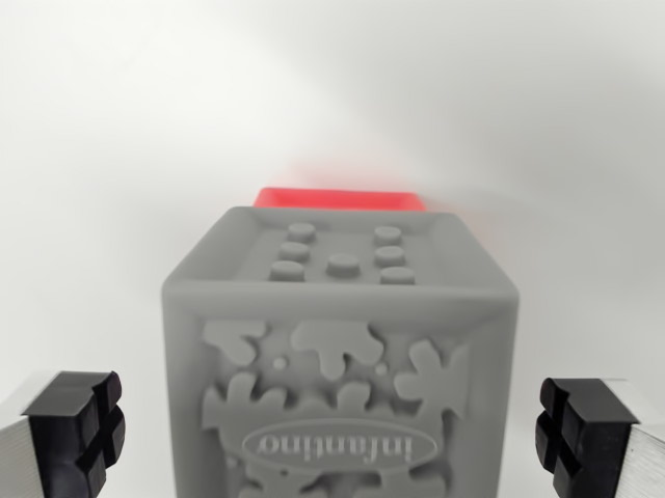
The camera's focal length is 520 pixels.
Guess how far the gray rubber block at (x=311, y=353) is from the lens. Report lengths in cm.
8.6

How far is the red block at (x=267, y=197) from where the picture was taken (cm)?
17.3

